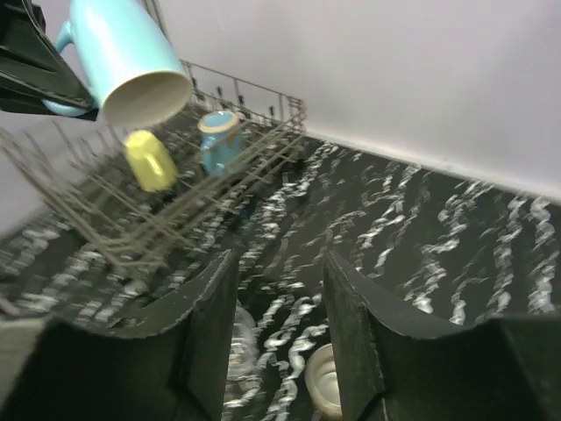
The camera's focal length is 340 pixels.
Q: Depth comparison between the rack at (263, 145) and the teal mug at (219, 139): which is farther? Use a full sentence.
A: When the rack at (263, 145) and the teal mug at (219, 139) are compared by camera distance, the farther is the rack.
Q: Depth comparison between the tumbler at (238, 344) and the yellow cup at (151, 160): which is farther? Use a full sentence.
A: When the tumbler at (238, 344) and the yellow cup at (151, 160) are compared by camera distance, the farther is the yellow cup.
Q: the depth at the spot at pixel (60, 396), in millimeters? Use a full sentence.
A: From where the picture was taken, the spot at pixel (60, 396) is about 37 mm away.
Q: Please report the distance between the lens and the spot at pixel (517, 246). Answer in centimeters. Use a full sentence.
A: The camera sees the spot at pixel (517, 246) at a depth of 61.6 cm.
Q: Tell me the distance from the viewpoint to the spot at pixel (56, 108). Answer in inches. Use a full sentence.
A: In this image, the depth of the spot at pixel (56, 108) is roughly 11.0 in.
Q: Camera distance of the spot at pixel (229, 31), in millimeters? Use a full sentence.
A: The spot at pixel (229, 31) has a depth from the camera of 869 mm.
